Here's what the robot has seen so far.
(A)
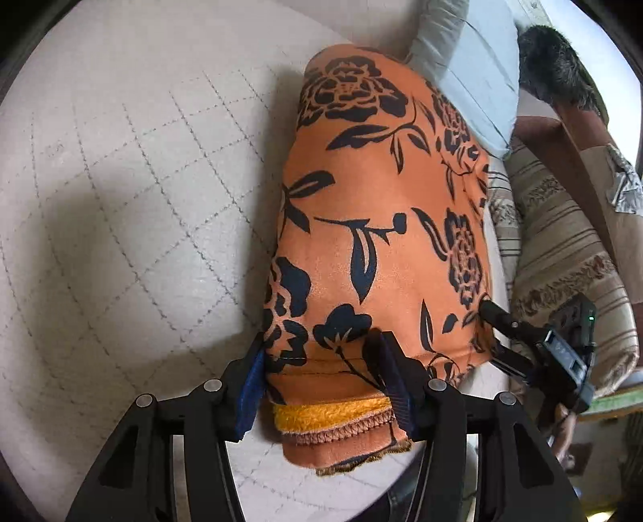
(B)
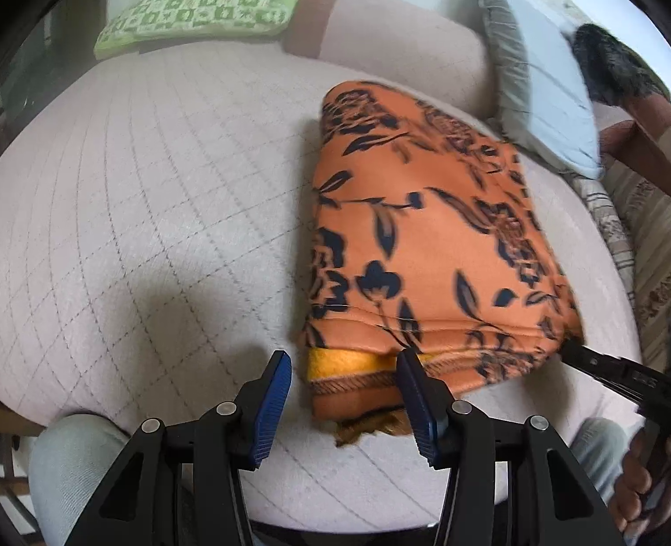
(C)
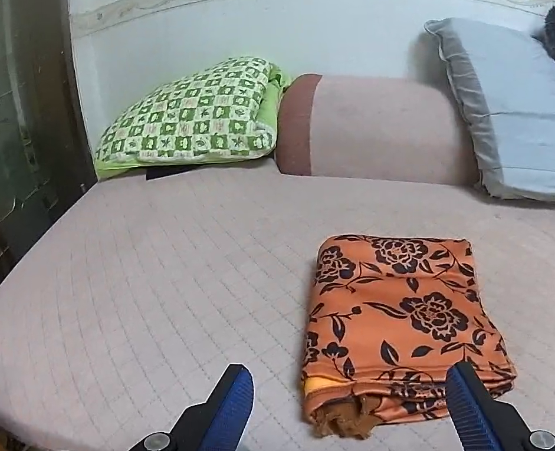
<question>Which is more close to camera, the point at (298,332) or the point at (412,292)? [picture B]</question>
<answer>the point at (412,292)</answer>
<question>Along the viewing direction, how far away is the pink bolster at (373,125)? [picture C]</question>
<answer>32.7 inches</answer>
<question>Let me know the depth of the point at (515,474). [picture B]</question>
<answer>2.0 inches</answer>
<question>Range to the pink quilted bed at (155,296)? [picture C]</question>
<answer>20.5 inches</answer>
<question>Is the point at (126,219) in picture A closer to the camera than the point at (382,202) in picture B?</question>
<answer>yes</answer>
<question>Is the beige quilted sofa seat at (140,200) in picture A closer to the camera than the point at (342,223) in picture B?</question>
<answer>yes</answer>
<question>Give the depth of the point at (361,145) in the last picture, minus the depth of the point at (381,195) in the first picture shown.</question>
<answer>28.7 inches</answer>
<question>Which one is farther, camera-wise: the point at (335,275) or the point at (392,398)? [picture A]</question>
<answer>the point at (335,275)</answer>
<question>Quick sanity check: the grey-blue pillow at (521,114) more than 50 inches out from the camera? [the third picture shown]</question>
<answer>no</answer>
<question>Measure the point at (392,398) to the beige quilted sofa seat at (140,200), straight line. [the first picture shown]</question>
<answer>5.7 inches</answer>
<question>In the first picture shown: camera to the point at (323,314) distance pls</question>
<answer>4.0 inches</answer>
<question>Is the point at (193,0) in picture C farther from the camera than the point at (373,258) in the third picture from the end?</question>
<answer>yes</answer>
